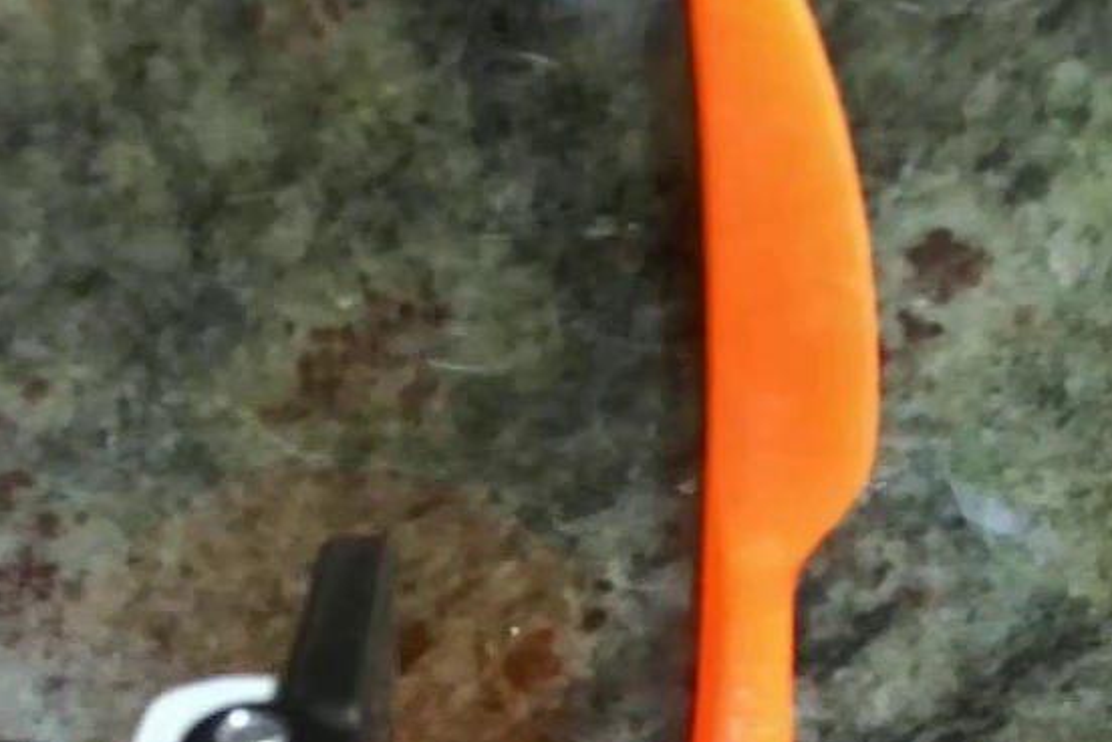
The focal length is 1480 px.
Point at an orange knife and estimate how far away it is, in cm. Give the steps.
Pixel: (782, 251)
Endpoints: (704, 429), (879, 431)
Span in pixels = sqrt((879 - 704)**2 + (431 - 429)**2) = 175 px
Actual span ~ 2.3 cm
Distance from the camera = focal length * actual span / span in pixels = 1480 * 2.3 / 175 = 19.5 cm
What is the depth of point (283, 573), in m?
0.192
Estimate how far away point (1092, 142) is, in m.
0.184
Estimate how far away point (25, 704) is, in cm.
19.4
